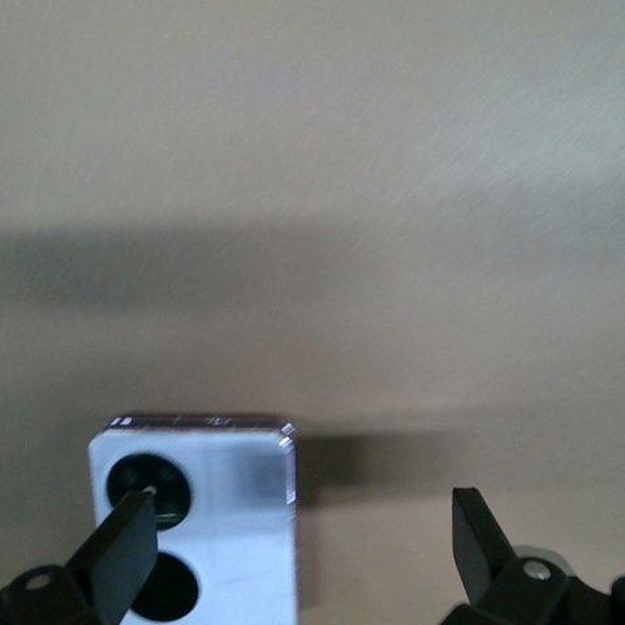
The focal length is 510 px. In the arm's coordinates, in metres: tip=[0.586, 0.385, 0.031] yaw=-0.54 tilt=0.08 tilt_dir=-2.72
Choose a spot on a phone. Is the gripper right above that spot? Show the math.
Phone: at (218, 472)
Where the gripper would land: (312, 453)
Offset right in the image ≈ -0.033 m
Offset up in the image ≈ 0.000 m
Image right, in the arm's axes = (cos(yaw), sin(yaw)) = (cos(-0.54), sin(-0.54)) = (0.858, -0.514)
Image up, in the arm's axes = (-sin(yaw), cos(yaw)) = (0.514, 0.858)
Move = offset right × image right + offset up × image up = -0.033 × (0.858, -0.514) + 0.000 × (0.514, 0.858) = (-0.028, 0.017) m
Target = tip + move = (0.586, 0.385) + (-0.028, 0.017) = (0.558, 0.402) m
Distance to move = √((-0.028)² + 0.017²) = 0.033 m
Lined up (within 0.02 m)? 0.033 ≥ 0.02, so no
